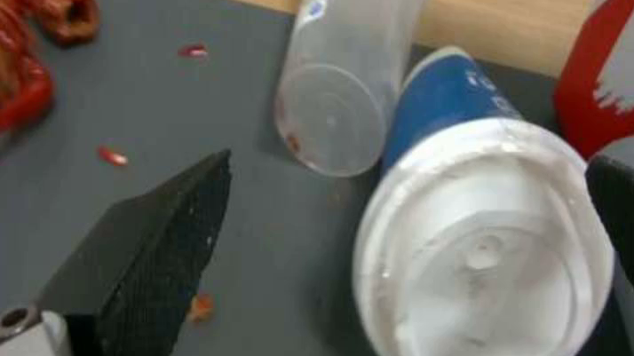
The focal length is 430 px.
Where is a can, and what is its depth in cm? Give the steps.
Location: (486, 257)
Opposite edges: (371, 199), (612, 275)
Apparent span = sqrt((612 - 371)^2 + (275 - 199)^2) = 253 px
Actual span: about 8.1 cm
Distance from the camera = focal length * actual span / apparent span = 430 * 8.1 / 253 = 13.8 cm
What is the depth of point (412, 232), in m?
0.136
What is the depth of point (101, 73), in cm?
25.6
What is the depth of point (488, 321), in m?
0.146
